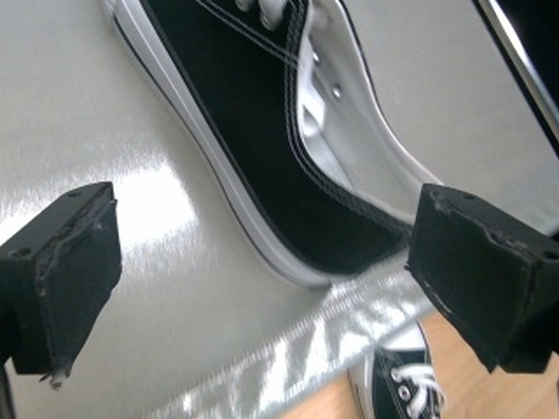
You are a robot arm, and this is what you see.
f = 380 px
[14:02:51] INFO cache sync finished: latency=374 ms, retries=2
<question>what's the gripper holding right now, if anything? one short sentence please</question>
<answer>the gripper isn't holding anything.</answer>
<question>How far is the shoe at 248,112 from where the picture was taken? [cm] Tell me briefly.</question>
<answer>Roughly 36.7 centimeters from the viewpoint.</answer>
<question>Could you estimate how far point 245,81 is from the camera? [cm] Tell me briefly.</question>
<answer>The camera is 36.7 centimeters from point 245,81.</answer>
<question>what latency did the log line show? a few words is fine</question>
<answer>374 ms</answer>
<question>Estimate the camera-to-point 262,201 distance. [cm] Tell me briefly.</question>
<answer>Estimated at 37.3 centimeters.</answer>
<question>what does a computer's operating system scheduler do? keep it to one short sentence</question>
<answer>it decides which process or thread gets to run on the cpu and when.</answer>
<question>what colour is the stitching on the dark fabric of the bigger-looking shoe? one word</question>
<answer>white</answer>
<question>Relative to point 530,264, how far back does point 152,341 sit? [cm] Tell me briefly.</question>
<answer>The gap is 25.0 centimeters.</answer>
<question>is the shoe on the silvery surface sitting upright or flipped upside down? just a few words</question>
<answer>sitting upright</answer>
